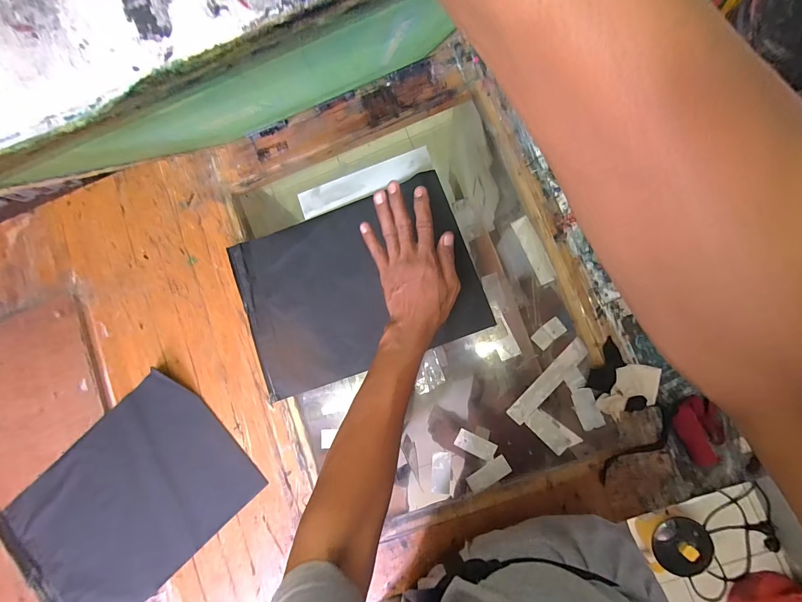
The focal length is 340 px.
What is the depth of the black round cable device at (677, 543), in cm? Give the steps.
Endpoints: (651, 546), (714, 546)
Actual span ≈ 19.5 cm
Span in the image = 714 - 651 = 63 px
Distance from the camera = focal length × actual span / span in the image = 340 × 19.5 / 63 = 105.2 cm
